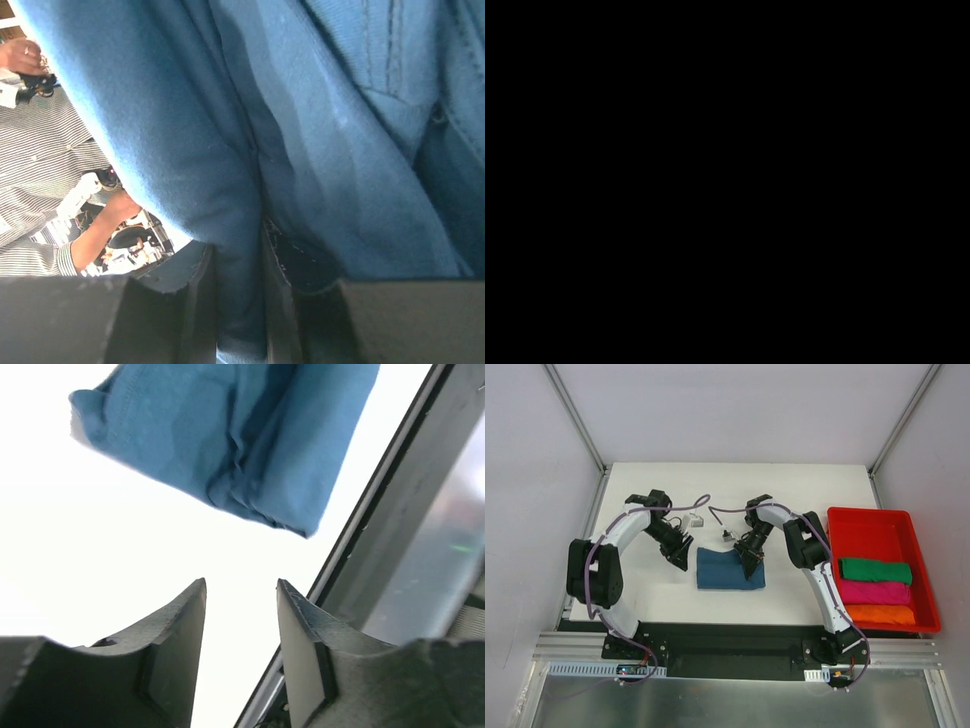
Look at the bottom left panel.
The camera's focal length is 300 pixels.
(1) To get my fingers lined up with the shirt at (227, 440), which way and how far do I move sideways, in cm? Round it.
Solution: 1cm to the left
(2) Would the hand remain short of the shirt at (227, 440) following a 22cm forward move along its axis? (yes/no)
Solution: no
